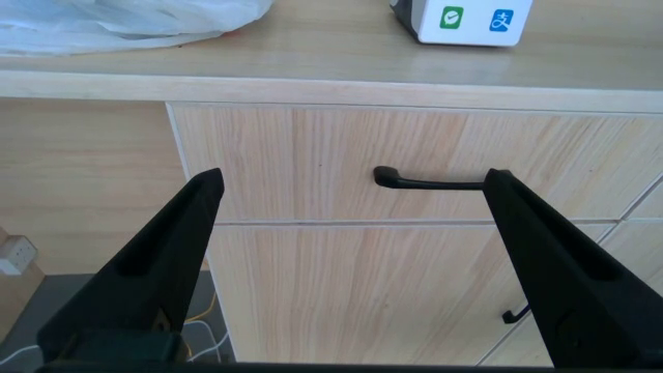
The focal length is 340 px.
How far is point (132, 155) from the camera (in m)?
0.860
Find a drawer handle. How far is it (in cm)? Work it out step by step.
Location: (430, 182)
Edges: (373, 174), (464, 190)
Apparent size = sqrt((464 - 373)**2 + (190 - 174)**2) = 92 px
True size ~ 8.1 cm
Depth = focal length * true size / apparent size = 340 * 8.1 / 92 = 29.9 cm
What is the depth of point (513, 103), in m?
0.254
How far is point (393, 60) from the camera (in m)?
0.269
